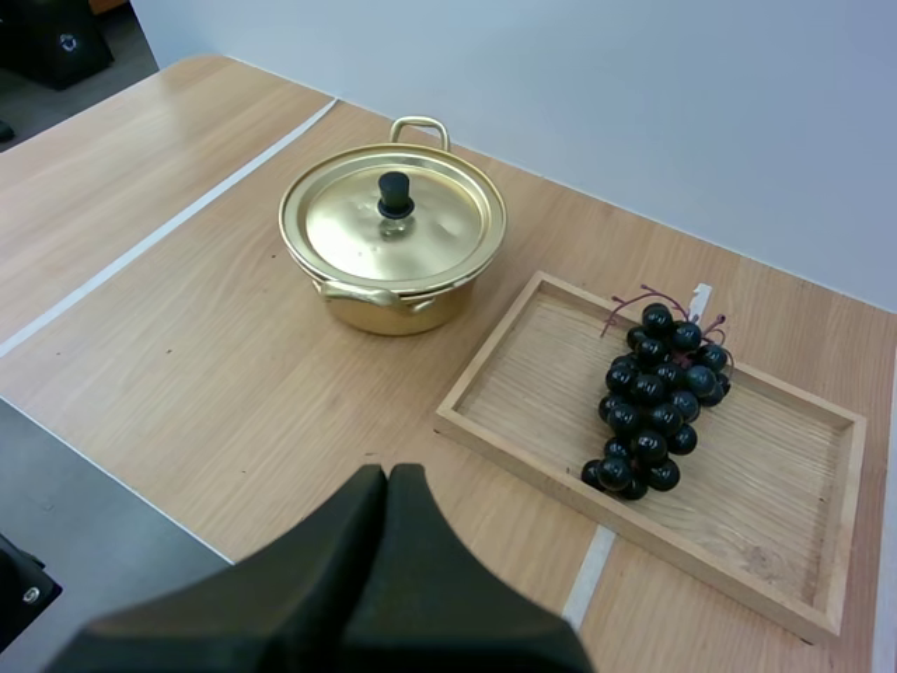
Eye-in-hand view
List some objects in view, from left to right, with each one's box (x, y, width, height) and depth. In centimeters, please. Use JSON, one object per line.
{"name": "gold pot", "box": [279, 116, 227, 219], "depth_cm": 39.1}
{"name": "wooden tray", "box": [437, 273, 429, 369], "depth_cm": 35.1}
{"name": "black grape bunch", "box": [582, 285, 152, 216], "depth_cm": 35.6}

